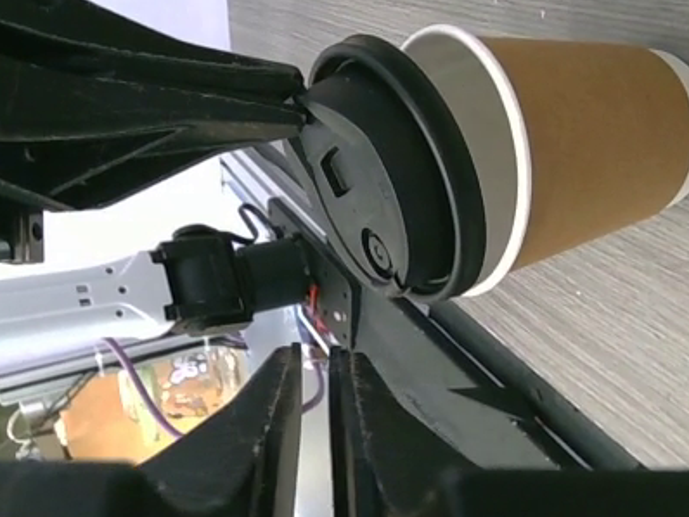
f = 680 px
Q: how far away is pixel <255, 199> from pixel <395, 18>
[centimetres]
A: 39.0 cm.
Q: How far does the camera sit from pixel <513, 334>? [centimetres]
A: 36.5 cm.
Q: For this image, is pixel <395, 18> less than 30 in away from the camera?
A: Yep.
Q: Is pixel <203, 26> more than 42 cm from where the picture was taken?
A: Yep.
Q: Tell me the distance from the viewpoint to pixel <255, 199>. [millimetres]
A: 774 mm.
